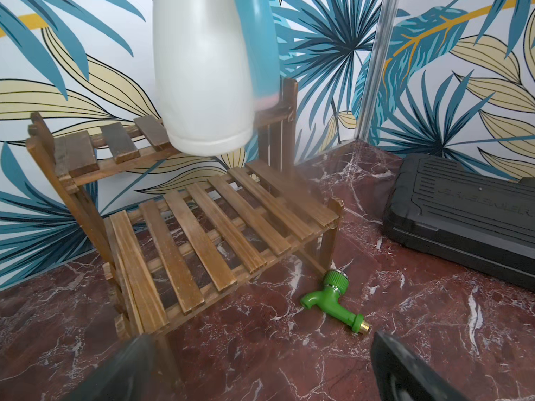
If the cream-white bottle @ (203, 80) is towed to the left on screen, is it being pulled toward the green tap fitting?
no
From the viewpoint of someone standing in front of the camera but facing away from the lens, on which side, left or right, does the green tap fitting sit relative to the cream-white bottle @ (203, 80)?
right
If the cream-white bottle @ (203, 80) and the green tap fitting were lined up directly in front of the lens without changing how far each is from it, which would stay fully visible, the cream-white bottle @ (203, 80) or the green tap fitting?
the cream-white bottle
